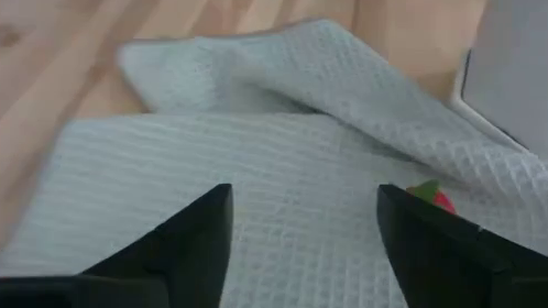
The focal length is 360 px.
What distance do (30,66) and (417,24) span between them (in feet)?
1.089

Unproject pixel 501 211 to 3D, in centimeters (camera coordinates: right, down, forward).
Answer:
(12.8, 3.3, 19.9)

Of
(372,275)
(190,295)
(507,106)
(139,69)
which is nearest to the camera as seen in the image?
(190,295)

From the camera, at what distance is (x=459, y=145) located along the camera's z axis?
0.193 metres

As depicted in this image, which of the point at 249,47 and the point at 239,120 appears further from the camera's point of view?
the point at 249,47

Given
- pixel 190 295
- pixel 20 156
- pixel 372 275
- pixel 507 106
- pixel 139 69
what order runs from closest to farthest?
pixel 190 295
pixel 372 275
pixel 507 106
pixel 20 156
pixel 139 69

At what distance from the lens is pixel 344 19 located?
0.327 m

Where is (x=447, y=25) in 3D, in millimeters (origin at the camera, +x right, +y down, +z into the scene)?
(162, -119, 324)

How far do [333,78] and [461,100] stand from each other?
3.41 inches

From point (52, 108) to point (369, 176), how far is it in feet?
0.728

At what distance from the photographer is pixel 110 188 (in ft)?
0.668

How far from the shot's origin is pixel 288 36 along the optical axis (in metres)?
0.287

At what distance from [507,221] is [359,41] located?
0.165 metres

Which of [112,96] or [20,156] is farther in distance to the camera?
[112,96]

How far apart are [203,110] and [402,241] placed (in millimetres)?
173

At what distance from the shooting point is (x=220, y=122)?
0.221m

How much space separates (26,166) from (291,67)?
0.598 ft

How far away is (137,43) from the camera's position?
27.3 centimetres

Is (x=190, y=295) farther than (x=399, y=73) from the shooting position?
No

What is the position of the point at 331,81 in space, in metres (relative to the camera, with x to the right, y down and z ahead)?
(0.041, -0.052, 0.253)

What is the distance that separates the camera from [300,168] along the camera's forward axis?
0.216m

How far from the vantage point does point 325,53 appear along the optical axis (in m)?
0.273

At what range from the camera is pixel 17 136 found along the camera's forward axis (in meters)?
0.236
